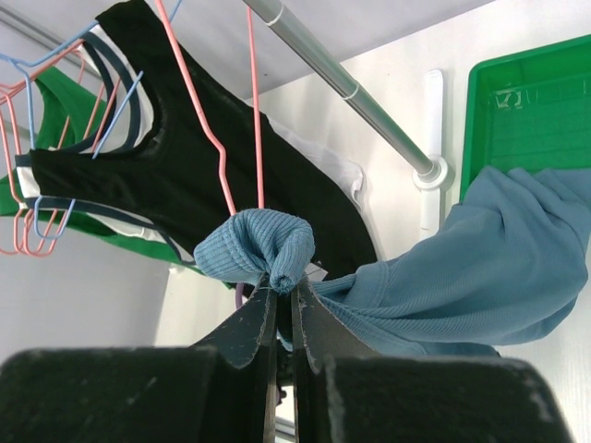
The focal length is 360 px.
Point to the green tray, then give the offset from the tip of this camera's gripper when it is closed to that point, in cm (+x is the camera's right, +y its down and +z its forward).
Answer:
[555, 82], offset (36.5, -21.8, 34.8)

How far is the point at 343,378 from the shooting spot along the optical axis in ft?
0.107

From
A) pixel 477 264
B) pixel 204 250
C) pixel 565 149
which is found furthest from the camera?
pixel 565 149

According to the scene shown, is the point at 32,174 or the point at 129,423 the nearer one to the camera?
the point at 129,423

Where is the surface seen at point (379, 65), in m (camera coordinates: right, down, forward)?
(0.164, -0.313, 0.705)

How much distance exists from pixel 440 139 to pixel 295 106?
1.208 ft

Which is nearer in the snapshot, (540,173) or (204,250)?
(204,250)

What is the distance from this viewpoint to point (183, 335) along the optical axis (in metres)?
0.821

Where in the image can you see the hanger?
(223,164)

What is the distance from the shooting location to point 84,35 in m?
0.515

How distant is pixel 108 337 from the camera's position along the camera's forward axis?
861 mm

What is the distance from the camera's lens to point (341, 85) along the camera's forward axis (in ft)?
1.203

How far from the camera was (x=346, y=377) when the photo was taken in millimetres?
33

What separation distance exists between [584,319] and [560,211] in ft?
0.443

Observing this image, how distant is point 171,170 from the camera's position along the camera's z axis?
529 mm

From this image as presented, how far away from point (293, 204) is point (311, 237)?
1.627 ft

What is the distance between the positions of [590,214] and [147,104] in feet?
2.009

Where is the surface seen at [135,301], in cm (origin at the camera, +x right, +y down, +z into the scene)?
(-40.9, 19.6, 92.0)

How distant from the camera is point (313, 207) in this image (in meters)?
0.623
